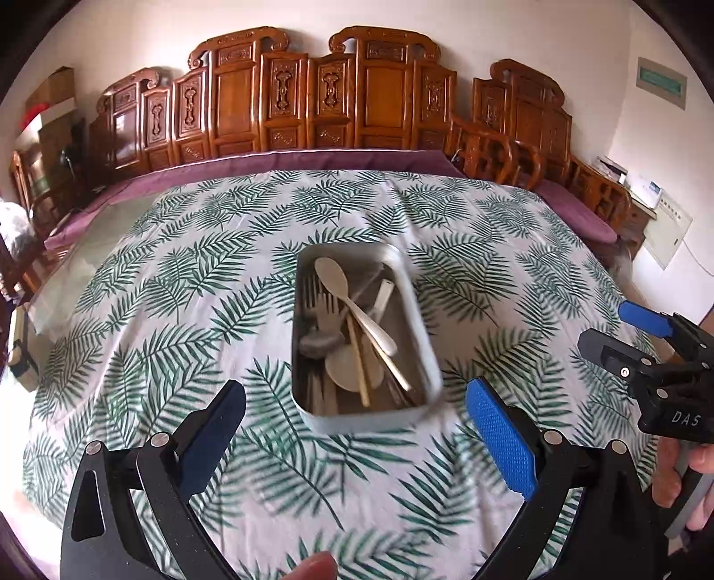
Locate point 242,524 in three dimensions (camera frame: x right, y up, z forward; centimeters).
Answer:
(-9.6, -18.7, 16.2)

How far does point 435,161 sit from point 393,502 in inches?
47.35

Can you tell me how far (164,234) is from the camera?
0.43m

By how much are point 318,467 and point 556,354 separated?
0.32 metres

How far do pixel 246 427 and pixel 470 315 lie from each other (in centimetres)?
29.0

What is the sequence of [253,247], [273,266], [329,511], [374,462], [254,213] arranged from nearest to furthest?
1. [329,511]
2. [374,462]
3. [273,266]
4. [253,247]
5. [254,213]

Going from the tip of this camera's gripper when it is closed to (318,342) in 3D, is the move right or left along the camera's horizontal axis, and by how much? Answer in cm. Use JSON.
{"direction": "left", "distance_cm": 3.6}

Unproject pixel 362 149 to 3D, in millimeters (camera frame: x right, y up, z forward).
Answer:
(27, 692, 1095)

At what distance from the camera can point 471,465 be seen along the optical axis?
8.21 inches

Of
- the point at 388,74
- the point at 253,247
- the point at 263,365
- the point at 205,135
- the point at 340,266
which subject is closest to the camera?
the point at 263,365

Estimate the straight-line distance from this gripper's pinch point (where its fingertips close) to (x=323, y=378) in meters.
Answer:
0.12

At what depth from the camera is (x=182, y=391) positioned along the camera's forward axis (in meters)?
0.24

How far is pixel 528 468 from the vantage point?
60 millimetres

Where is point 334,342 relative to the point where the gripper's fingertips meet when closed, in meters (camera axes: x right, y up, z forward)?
(-0.022, -0.002, 0.132)

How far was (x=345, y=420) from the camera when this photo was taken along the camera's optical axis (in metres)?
0.20

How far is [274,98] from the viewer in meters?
0.96

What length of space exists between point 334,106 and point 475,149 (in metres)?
0.65

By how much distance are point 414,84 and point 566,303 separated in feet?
3.87

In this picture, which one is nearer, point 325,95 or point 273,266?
point 273,266

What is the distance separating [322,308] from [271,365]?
0.277 ft

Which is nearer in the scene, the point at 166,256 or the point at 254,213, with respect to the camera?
the point at 166,256

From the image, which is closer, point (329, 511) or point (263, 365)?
point (329, 511)

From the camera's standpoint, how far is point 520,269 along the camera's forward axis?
40.8cm

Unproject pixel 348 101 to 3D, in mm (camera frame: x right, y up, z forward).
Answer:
(-36, 920, 999)

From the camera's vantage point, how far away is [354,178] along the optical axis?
1.952 ft

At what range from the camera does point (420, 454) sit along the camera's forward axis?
218 mm

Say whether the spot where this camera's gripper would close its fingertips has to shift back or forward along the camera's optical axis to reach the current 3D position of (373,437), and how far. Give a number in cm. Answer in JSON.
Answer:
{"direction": "forward", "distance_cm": 9.8}
